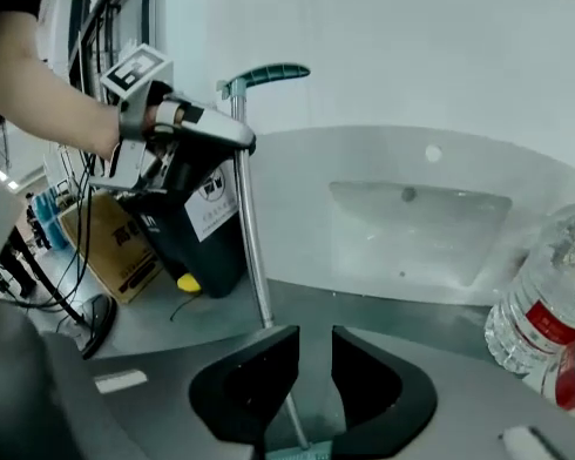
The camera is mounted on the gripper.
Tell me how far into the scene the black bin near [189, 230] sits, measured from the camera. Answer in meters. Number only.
0.500

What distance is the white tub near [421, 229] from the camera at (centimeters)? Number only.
35.6

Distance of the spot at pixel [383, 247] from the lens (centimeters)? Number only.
43.0

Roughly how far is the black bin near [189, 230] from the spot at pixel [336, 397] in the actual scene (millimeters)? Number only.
587

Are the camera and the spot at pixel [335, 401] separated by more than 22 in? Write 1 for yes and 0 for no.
0

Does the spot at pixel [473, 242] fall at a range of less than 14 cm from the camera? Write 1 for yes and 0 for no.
0

